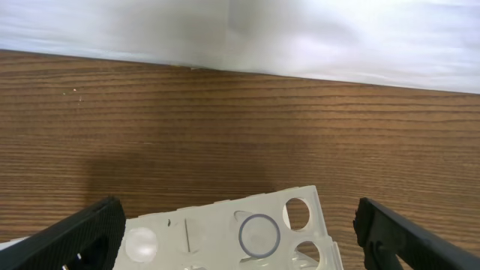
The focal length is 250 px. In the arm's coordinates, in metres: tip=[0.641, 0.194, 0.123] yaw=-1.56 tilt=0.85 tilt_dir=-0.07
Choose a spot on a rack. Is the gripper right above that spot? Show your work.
Rack: at (225, 238)
Where the gripper would land: (233, 216)
Gap right in the image ≈ -0.004 m
Gap up in the image ≈ -0.012 m
Image right, in the arm's axes = (cos(yaw), sin(yaw)) = (cos(-1.56), sin(-1.56)) = (0.011, -1.000)
Image up, in the arm's axes = (-sin(yaw), cos(yaw)) = (1.000, 0.011)
Move = gap right * image right + gap up * image up = -0.004 * (0.011, -1.000) + (-0.012) * (1.000, 0.011) = (-0.012, 0.004) m
Goal = tip + move = (0.641, 0.194) + (-0.012, 0.004) = (0.629, 0.198) m
Length of the move = sqrt((-0.012)^2 + 0.004^2) = 0.013 m
Lined up (within 0.02 m)? 0.013 < 0.02, so yes
